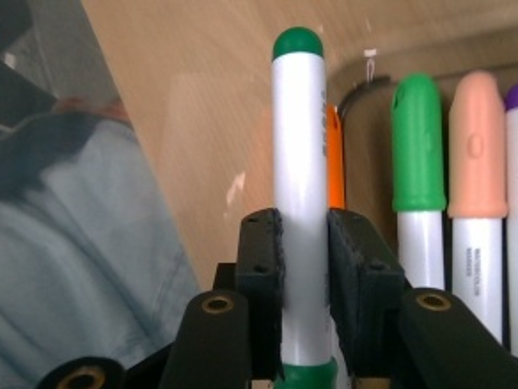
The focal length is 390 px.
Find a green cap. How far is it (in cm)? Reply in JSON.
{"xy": [417, 114], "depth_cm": 12.9}
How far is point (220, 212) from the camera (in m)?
0.18
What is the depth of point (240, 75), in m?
0.17
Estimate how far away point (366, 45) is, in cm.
15.5
